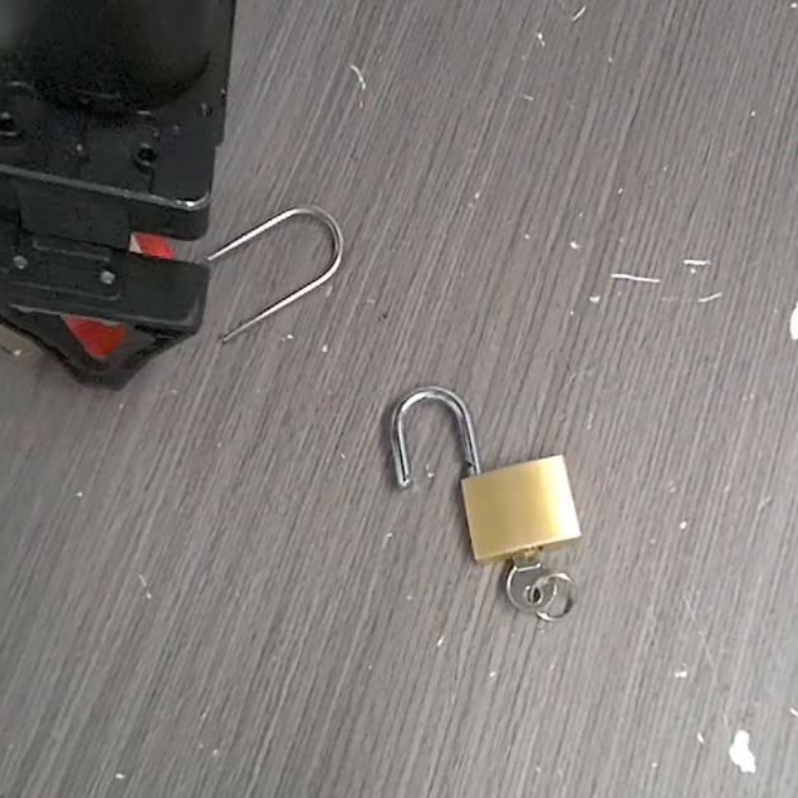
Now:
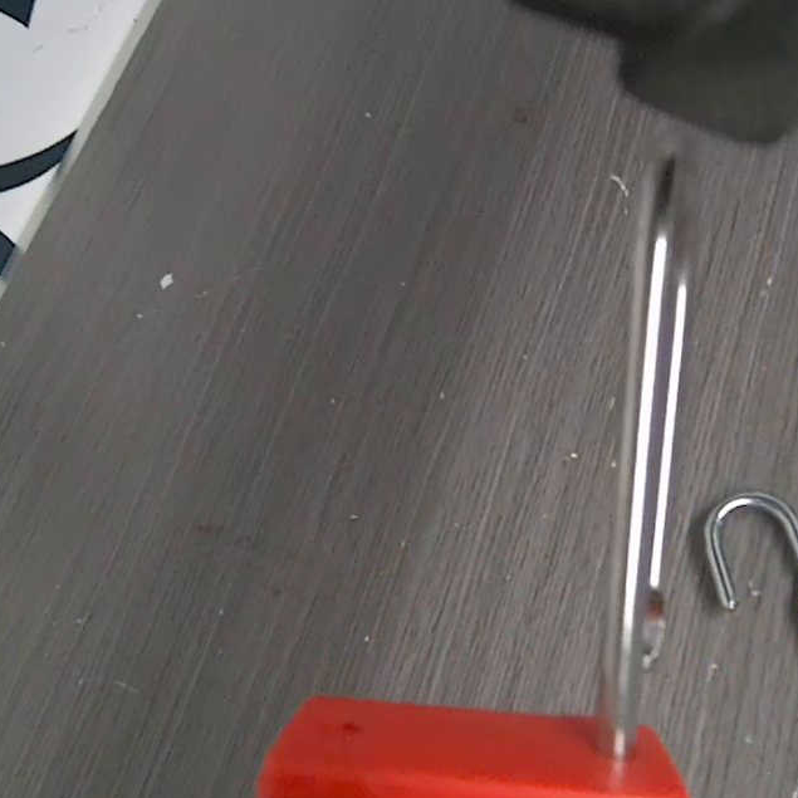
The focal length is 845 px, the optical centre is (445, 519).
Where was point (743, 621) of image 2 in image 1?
[417, 498]
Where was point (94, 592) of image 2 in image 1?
out of view
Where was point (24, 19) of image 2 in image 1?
out of view
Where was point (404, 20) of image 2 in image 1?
out of view
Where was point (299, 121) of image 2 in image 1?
out of view
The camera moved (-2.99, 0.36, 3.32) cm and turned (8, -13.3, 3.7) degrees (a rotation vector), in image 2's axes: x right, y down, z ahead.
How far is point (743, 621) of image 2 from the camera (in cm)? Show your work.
Match in image 1: (417, 498)
Lens distortion: small
Corrected for the turn = (417, 498) rotated by (-8, 13.3, -3.7) degrees = (619, 613)
Shift in x = 619 - 743 = -124 px
Pixels from centre = 619 - 445 = 174 px
Depth = (focal length * move right - pixels from centre * move ahead) / shift = (845 * (-2.99) - 174 * 3.32) / (-124) = (-2526.55 - 577.68) / (-124) = -3104.23 / (-124) = 25.0 cm
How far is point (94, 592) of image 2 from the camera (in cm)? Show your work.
Match in image 1: out of view, so can't triangulate
Depth ~ 34.5 cm
